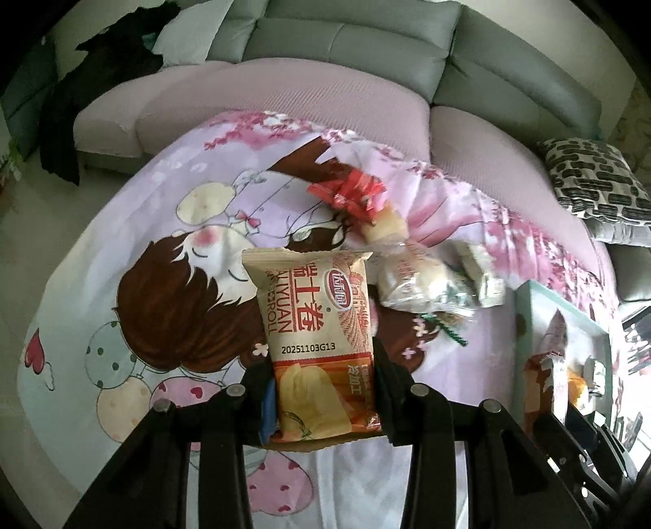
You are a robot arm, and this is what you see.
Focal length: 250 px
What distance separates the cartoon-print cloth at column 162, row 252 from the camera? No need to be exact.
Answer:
Looks like 20 centimeters.
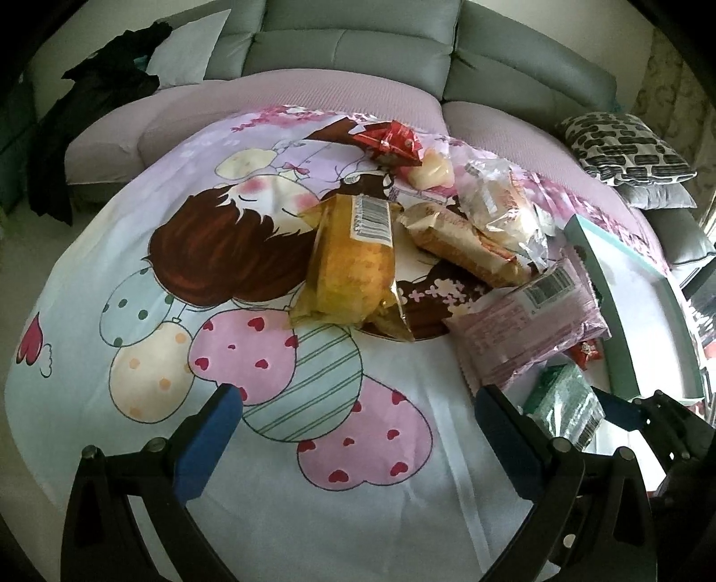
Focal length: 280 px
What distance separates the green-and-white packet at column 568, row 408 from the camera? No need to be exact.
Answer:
Looks like 12 centimeters.
